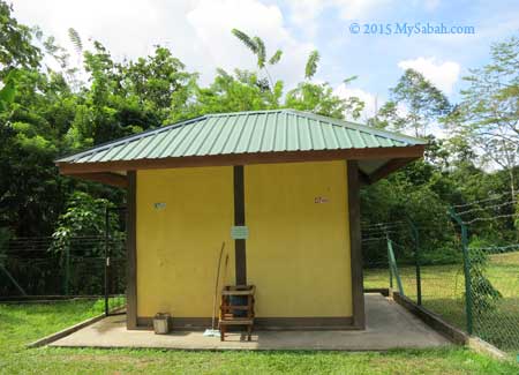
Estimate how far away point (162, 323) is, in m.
5.861
